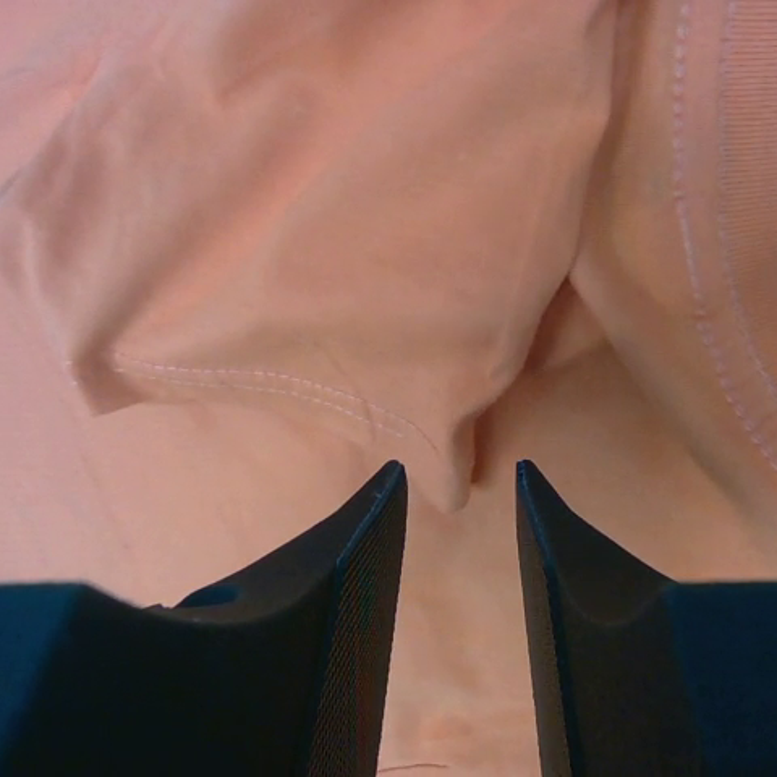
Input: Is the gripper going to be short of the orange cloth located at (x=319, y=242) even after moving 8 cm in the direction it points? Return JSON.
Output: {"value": false}
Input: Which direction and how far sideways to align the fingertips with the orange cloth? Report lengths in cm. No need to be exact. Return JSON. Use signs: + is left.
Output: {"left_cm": 3}
